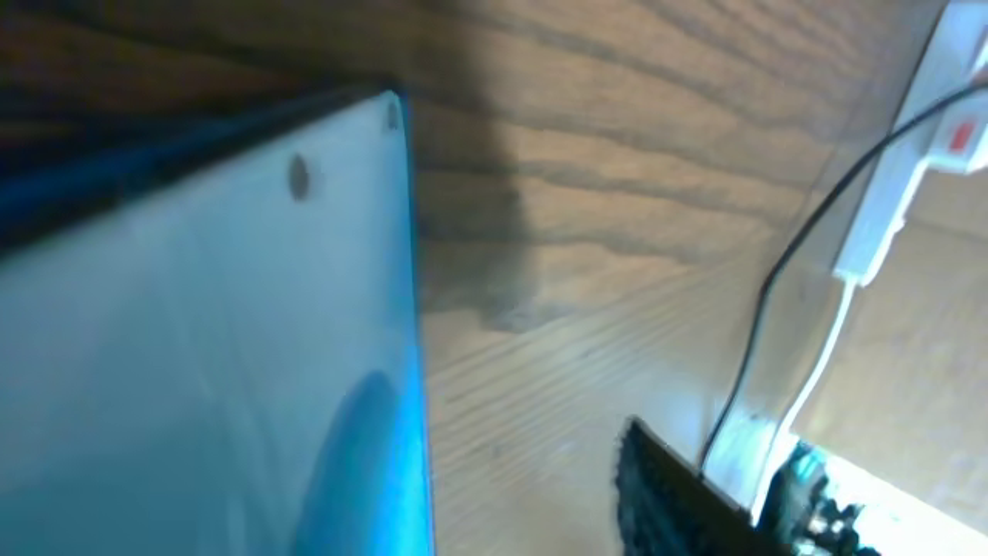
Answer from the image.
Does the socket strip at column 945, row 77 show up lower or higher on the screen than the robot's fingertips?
higher
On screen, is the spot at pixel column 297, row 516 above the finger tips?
no
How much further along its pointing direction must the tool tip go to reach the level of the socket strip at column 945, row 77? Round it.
30 cm
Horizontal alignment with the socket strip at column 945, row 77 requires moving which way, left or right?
right
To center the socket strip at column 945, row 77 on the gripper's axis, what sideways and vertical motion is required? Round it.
right: 31 cm; up: 5 cm
